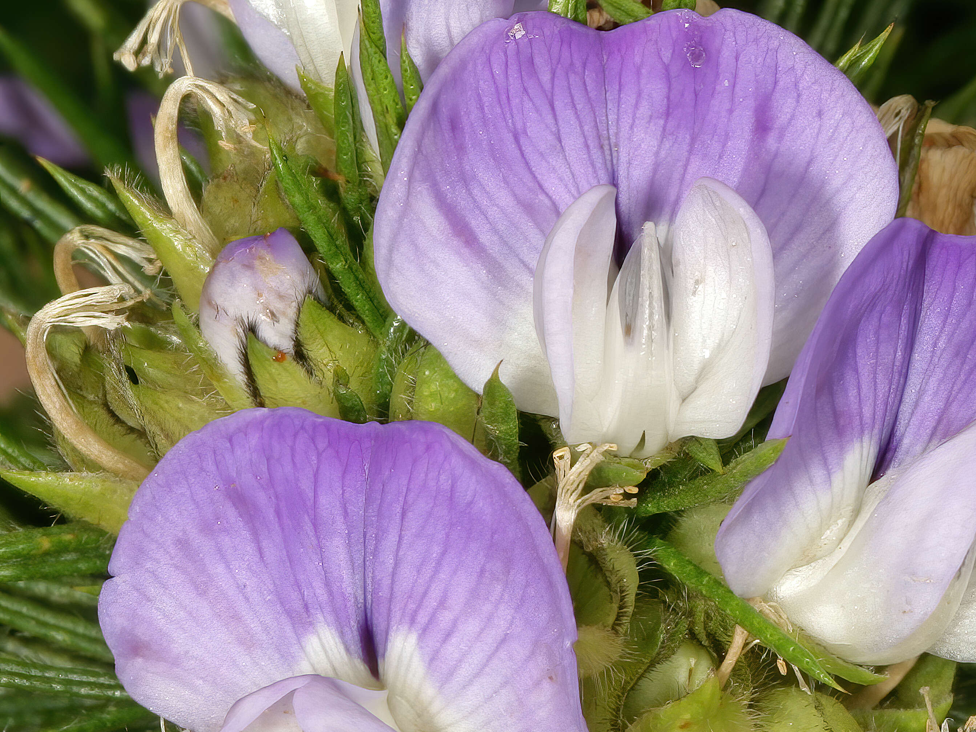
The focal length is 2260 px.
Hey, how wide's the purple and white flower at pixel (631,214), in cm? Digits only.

1.2

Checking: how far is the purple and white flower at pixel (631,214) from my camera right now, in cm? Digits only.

5.4

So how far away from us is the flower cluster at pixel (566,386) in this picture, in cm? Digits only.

5.2

